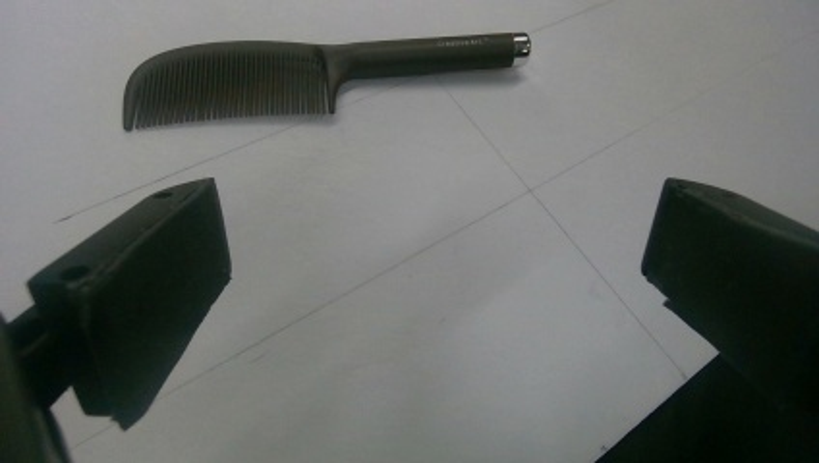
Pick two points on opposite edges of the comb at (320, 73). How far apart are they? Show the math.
Real span ≈ 21.4 cm
Endpoints: (127, 90), (525, 56)
Span in pixels = √((525 − 127)² + (90 − 56)²) = 399 px
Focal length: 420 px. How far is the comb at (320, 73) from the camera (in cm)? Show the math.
Depth = focal length × real span ÷ span in pixels = 420 × 21.4 ÷ 399 = 22.5 cm
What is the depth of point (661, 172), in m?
0.226
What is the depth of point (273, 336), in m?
0.169
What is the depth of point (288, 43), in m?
0.229
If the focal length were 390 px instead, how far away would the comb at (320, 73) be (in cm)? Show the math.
Depth = focal length × real span ÷ span in pixels = 390 × 21.4 ÷ 399 = 20.9 cm
